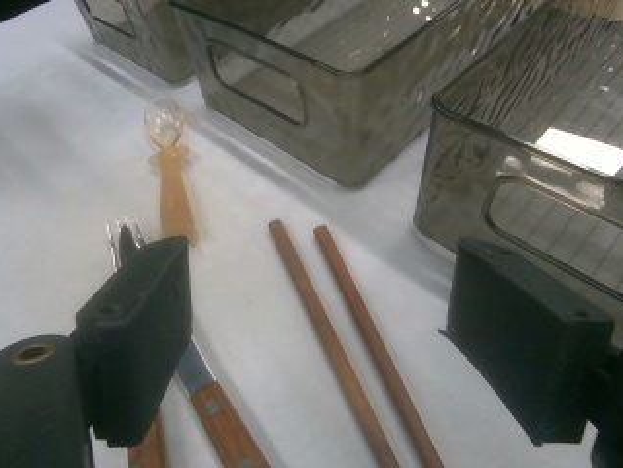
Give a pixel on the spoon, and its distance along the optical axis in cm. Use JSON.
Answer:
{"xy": [170, 184], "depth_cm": 24.8}

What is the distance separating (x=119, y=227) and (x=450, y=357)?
19.1 centimetres

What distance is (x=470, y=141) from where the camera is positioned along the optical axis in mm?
164

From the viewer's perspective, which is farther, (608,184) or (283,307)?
(283,307)

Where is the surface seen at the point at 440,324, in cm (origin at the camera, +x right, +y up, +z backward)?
(5.8, -4.1, -19.6)

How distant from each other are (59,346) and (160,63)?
1.020 feet

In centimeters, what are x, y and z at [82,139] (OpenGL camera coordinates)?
(-17.1, 7.1, -30.4)

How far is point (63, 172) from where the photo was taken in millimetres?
284

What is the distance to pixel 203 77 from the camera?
0.288 m

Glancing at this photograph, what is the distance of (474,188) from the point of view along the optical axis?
0.583ft

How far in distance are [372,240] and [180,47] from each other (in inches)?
8.56

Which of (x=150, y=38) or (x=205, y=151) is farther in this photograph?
(x=150, y=38)

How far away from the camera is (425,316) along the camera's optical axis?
0.198 meters

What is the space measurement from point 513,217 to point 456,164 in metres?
0.064

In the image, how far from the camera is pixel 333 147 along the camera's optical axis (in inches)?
9.05

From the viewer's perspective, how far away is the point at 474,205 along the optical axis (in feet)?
0.602

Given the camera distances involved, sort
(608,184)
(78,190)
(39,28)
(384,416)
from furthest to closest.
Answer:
(39,28) → (78,190) → (384,416) → (608,184)

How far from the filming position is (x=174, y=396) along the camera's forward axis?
7.15 inches

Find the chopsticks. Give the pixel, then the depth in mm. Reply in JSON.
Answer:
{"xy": [328, 332], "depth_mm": 195}
